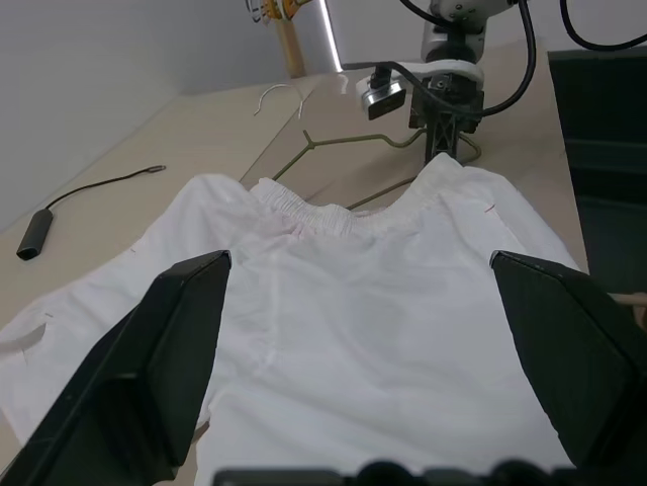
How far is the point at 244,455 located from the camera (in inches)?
8.93

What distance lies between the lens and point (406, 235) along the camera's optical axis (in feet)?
1.097

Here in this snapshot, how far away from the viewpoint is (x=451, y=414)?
0.218 meters

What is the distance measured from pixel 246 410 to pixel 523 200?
0.817 feet

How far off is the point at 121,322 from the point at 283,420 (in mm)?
191

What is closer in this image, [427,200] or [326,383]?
[326,383]

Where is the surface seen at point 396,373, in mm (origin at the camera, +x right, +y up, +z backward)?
(46, -81, -247)

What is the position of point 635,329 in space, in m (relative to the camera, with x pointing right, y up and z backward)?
(0.051, -0.014, -0.064)

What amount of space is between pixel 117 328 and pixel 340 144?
48.2 centimetres

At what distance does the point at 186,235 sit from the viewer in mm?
406

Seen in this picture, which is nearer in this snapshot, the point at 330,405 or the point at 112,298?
the point at 330,405

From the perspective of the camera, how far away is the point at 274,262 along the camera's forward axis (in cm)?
34.1

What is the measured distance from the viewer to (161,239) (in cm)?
42.1

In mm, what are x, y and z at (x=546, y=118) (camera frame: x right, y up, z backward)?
(248, 137, -436)

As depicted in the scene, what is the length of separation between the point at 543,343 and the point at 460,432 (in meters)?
0.153

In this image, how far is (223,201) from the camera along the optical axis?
0.419 metres

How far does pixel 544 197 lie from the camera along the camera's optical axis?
1.112ft

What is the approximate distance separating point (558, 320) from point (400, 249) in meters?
0.249

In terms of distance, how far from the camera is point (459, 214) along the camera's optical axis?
1.075 ft

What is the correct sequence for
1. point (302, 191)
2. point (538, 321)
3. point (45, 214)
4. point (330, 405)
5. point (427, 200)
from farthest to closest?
point (45, 214) > point (302, 191) > point (427, 200) > point (330, 405) > point (538, 321)

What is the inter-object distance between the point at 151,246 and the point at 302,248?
18.5 centimetres

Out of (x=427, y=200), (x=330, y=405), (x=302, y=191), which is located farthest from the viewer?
(x=302, y=191)
